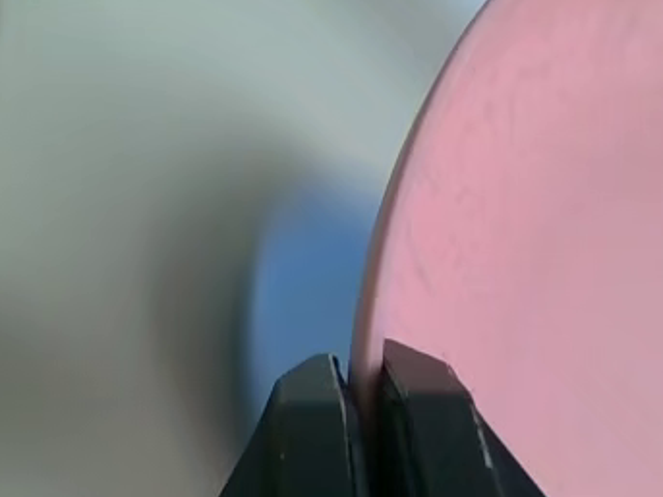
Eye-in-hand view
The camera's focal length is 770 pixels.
### Which one's nearer, point (575, 31) or point (379, 378)? Reply in plain English.
Pretty sure it's point (379, 378).

### Pick the nearer of point (503, 449) and point (654, 109). Reply in plain English.
That's point (503, 449).

### What's the depth of point (472, 494) in this frame in centimeters? Reply in plain English.
I'd say 6.7 centimetres.

### How far do you reckon point (563, 20) is from point (575, 31) in centimeters? Reply in plain English.
Looks like 0.4 centimetres.

### I want to know how far point (563, 20) is from the camera. (Unit: centimeters) Reply in plain English.
I'd say 13.9 centimetres.

### 20 centimetres — is point (586, 345) closer than that to the camera?
Yes

